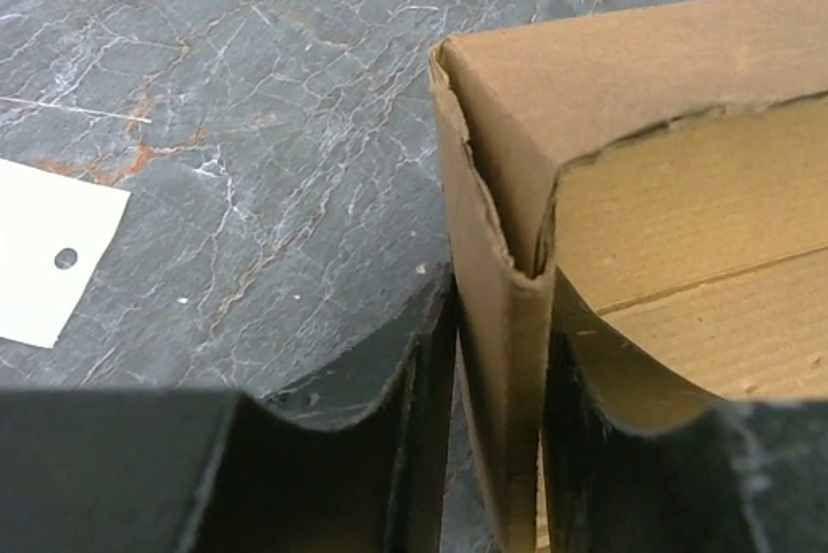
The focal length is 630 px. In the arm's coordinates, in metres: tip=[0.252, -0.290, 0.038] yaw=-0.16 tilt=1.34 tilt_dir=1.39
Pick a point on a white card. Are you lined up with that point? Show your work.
White card: at (45, 221)
Where the gripper would land if it went straight down: (494, 282)
Offset right in the picture ≈ -0.120 m
Offset up in the picture ≈ 0.022 m
Picture right, in the arm's axes = (cos(yaw), sin(yaw)) = (cos(-0.16), sin(-0.16)) = (0.987, -0.159)
Picture up, in the arm's axes = (-sin(yaw), cos(yaw)) = (0.159, 0.987)
Move = offset right × picture right + offset up × picture up = -0.120 × (0.987, -0.159) + 0.022 × (0.159, 0.987) = (-0.115, 0.041) m
Goal = tip + move = (0.252, -0.290) + (-0.115, 0.041) = (0.137, -0.249) m
Distance to move = √((-0.115)² + 0.041²) = 0.122 m
Lined up (within 0.02 m)? 0.122 ≥ 0.02, so no
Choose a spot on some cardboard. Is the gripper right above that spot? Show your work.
Cardboard: at (764, 174)
Where the gripper would land if it went straight down: (494, 282)
Offset right in the picture ≈ 0.075 m
Offset up in the picture ≈ 0.034 m
Picture right, in the arm's axes = (cos(yaw), sin(yaw)) = (cos(-0.16), sin(-0.16)) = (0.987, -0.159)
Picture up, in the arm's axes = (-sin(yaw), cos(yaw)) = (0.159, 0.987)
Move = offset right × picture right + offset up × picture up = 0.075 × (0.987, -0.159) + 0.034 × (0.159, 0.987) = (0.079, 0.022) m
Goal = tip + move = (0.252, -0.290) + (0.079, 0.022) = (0.331, -0.268) m
Distance to move = √(0.079² + 0.022²) = 0.082 m
Lined up (within 0.02 m)? 0.082 ≥ 0.02, so no
